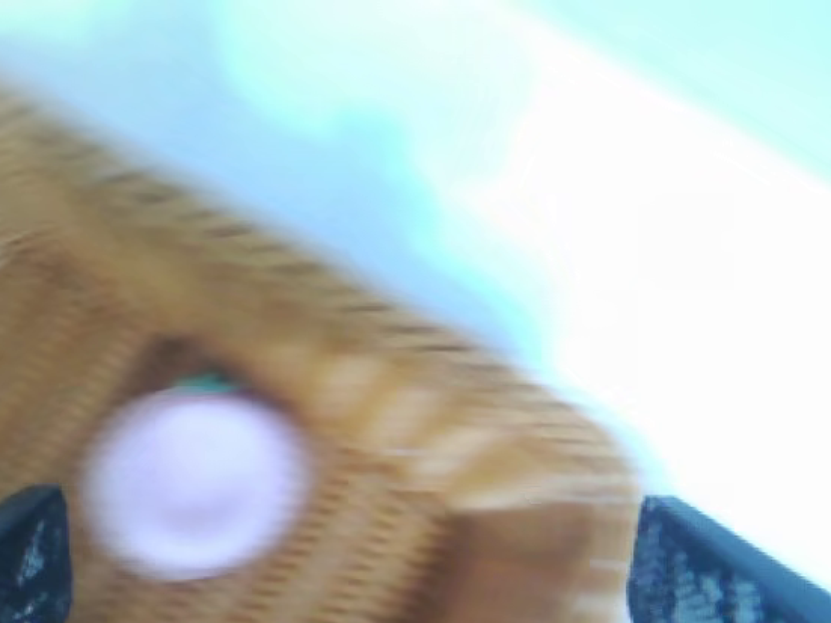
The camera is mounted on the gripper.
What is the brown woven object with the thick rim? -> Basket
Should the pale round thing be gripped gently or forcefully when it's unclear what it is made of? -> Gently
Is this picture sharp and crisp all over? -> No, much of it is blurred.
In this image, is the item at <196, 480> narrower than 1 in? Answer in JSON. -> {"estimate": false}
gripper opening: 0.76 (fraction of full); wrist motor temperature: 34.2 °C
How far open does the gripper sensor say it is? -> 0.76 of full opening
